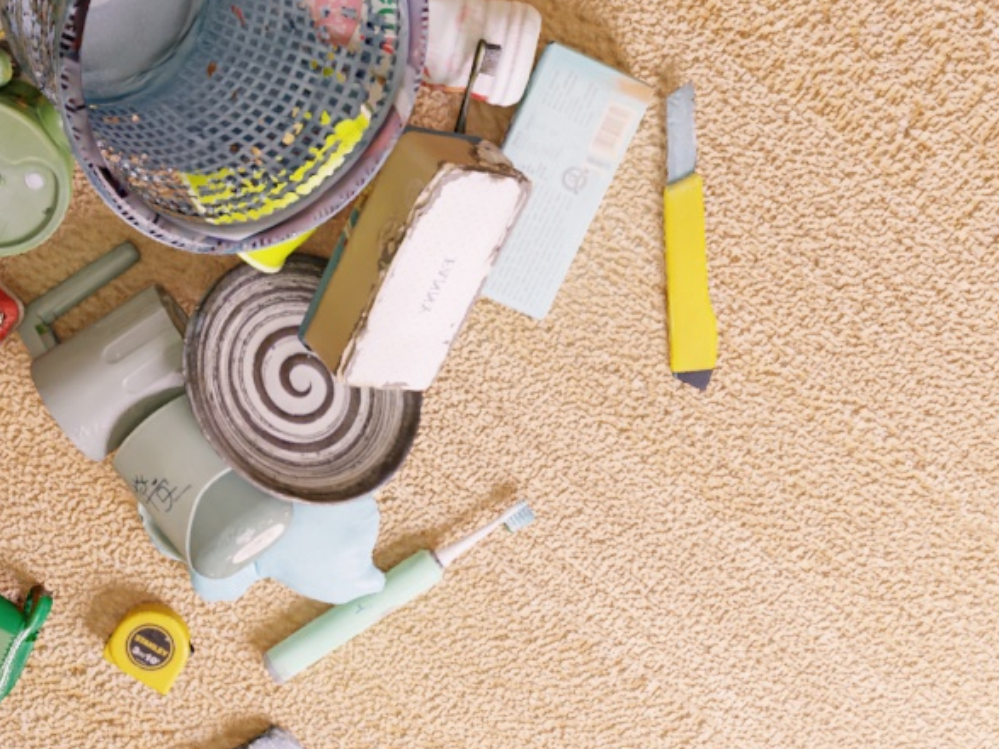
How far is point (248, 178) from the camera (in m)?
0.951
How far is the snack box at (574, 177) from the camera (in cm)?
104.8
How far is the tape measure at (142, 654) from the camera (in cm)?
113.0
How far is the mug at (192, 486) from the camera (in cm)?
105.7
